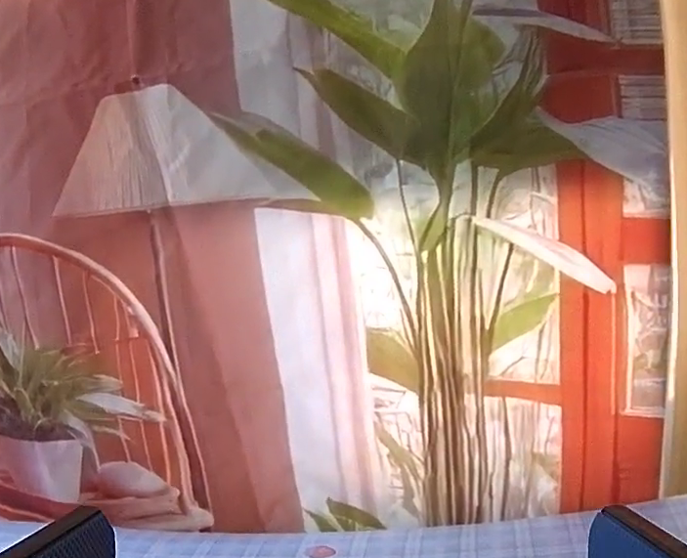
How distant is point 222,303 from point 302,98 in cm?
approximately 22.1 cm
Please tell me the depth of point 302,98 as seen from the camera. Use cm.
approximately 66.1 cm
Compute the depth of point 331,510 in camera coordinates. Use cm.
approximately 77.9 cm
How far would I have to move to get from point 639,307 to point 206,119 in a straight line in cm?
approximately 44.4 cm
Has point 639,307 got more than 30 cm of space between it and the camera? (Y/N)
Y
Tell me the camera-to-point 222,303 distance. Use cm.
approximately 73.4 cm
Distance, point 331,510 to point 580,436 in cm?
approximately 28.5 cm
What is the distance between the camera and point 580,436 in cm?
approximately 68.3 cm
